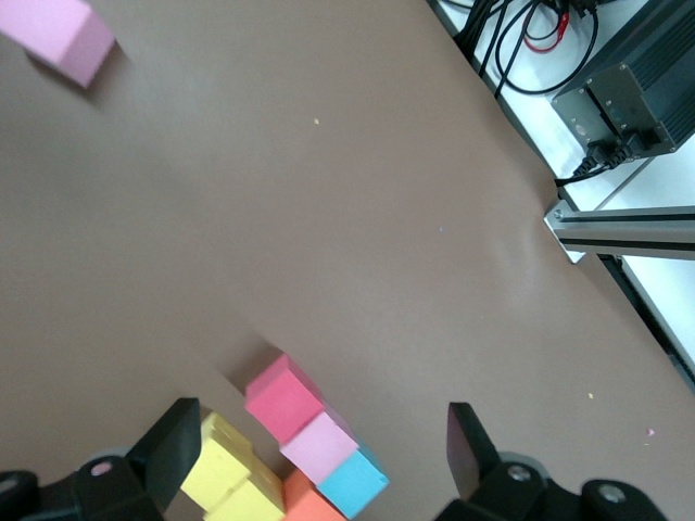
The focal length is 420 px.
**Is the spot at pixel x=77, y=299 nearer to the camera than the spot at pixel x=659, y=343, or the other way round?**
The spot at pixel x=77, y=299.

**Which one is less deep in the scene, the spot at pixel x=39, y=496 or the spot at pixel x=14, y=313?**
The spot at pixel x=39, y=496.

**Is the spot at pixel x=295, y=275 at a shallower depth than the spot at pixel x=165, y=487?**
No.

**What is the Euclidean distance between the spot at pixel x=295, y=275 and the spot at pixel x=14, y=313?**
Roughly 29 centimeters.

